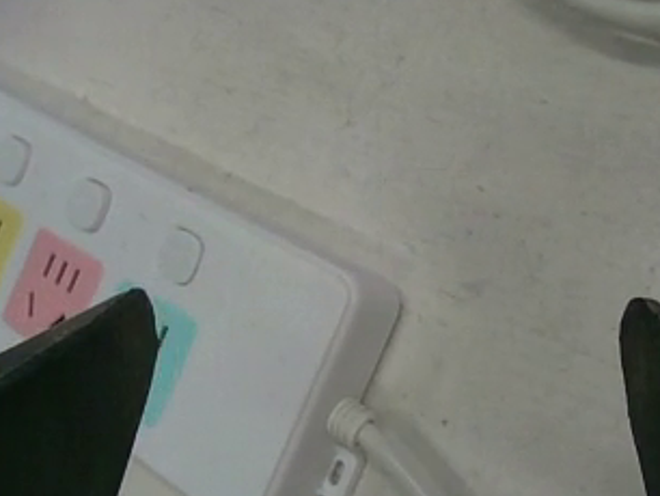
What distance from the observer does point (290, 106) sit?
11.06 inches

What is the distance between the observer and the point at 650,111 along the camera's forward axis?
0.220 m

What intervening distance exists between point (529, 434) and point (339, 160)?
10.2 cm

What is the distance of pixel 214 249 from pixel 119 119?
0.311ft

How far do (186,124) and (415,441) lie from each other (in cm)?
13.8

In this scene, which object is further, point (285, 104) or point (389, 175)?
point (285, 104)

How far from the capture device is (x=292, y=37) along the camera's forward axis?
284mm

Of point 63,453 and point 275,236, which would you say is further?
point 275,236

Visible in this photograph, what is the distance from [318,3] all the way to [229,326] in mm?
113

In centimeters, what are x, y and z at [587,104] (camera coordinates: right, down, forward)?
(7.2, -4.0, 22.9)

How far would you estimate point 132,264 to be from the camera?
0.266 metres

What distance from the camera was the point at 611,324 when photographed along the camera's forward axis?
218 mm

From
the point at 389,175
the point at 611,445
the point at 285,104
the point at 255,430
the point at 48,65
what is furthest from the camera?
the point at 48,65

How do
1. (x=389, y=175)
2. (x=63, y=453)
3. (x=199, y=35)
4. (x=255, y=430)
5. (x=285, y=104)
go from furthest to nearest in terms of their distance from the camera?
1. (x=199, y=35)
2. (x=285, y=104)
3. (x=389, y=175)
4. (x=255, y=430)
5. (x=63, y=453)

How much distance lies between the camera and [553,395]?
22.4 centimetres

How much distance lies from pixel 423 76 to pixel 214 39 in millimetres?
85

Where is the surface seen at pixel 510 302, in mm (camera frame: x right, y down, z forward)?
(51, 15, 233)

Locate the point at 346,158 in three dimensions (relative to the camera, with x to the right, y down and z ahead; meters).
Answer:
(0.006, -0.028, 0.267)

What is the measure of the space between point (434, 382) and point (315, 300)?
0.043m

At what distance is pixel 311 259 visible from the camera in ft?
0.767

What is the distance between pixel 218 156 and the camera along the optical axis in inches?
11.56

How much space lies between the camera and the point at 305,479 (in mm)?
241

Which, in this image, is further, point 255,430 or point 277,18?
point 277,18
